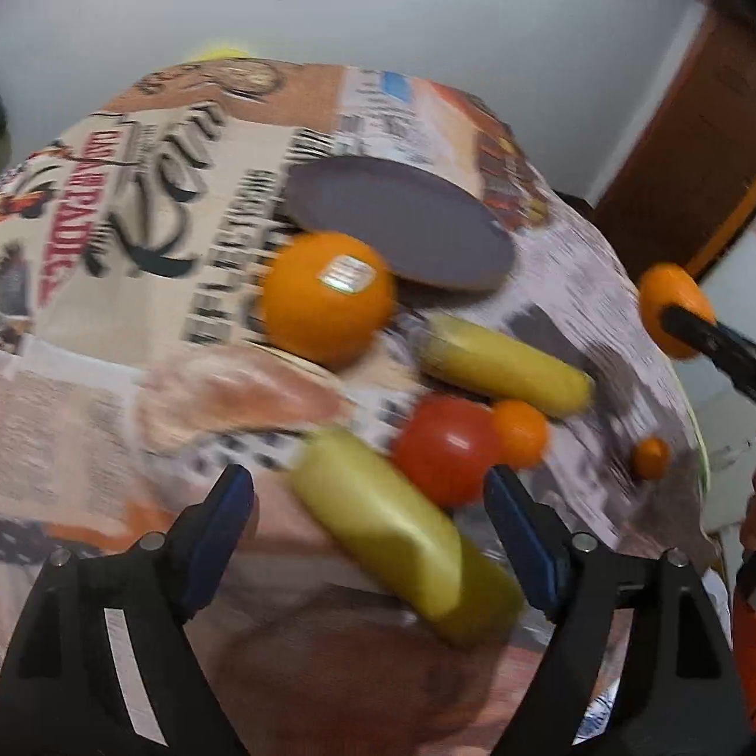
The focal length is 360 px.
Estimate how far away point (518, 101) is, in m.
1.154
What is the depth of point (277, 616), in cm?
11.1
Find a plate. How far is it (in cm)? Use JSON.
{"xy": [398, 227], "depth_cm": 26.3}
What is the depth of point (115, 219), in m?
0.179
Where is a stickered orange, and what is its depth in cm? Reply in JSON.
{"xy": [325, 306], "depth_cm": 15.2}
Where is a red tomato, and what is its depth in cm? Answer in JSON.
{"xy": [445, 448], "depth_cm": 13.1}
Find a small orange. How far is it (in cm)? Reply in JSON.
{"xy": [520, 431], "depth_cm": 15.6}
